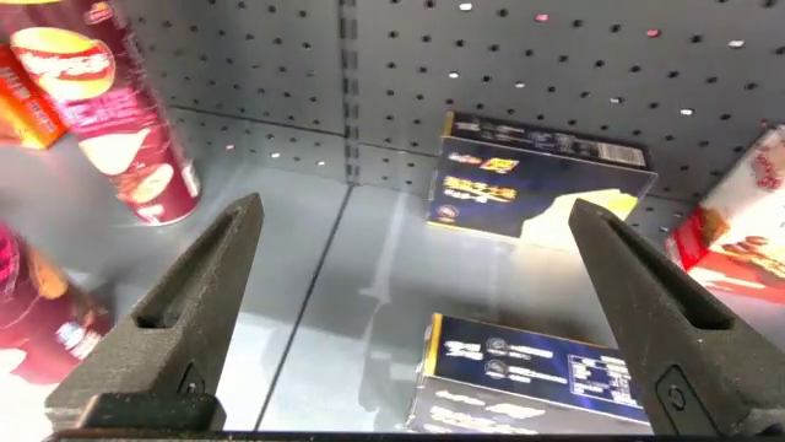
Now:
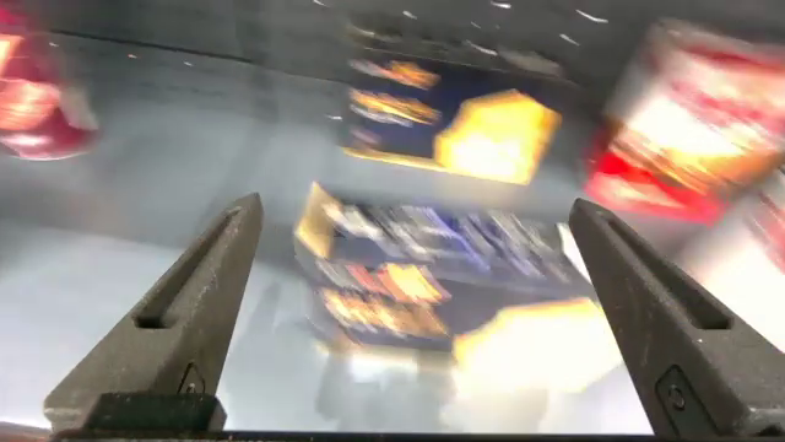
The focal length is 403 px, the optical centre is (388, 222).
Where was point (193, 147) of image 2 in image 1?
[288, 214]
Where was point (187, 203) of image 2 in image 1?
[286, 271]
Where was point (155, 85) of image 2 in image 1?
[255, 152]
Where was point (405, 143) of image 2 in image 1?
[485, 217]
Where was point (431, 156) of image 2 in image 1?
[512, 234]
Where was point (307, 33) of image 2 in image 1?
[398, 117]
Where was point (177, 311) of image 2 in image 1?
on the gripper
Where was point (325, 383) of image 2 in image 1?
out of view
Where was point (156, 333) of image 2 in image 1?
on the gripper
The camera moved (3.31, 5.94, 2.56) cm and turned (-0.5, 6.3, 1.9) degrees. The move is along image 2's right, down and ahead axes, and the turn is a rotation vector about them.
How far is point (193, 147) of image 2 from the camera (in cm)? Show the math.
Match in image 1: (288, 214)
Lens distortion: small
With the camera's turn undone = (288, 214) rotated by (0.5, -6.3, -1.9) degrees = (239, 214)
Parallax in y = 214 − 147 = 67 px
Pixels from centre = 214 − 222 = -8 px
Depth = (focal length × move down − pixels from centre × move ahead) / parallax = (403 × 5.94 − (-8) × 2.56) / 67 = (2393.82 − (-20.48)) / 67 = 2414.3 / 67 = 36.0 cm
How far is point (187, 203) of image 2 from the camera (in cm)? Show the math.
Match in image 1: (286, 271)
Lens distortion: small
With the camera's turn undone = (286, 271) rotated by (0.5, -6.3, -1.9) degrees = (239, 273)
Parallax in y = 273 − 203 = 70 px
Pixels from centre = 273 − 222 = 51 px
Depth = (focal length × move down − pixels from centre × move ahead) / parallax = (403 × 5.94 − 51 × 2.56) / 70 = (2393.82 − 130.56) / 70 = 2263.26 / 70 = 32.3 cm
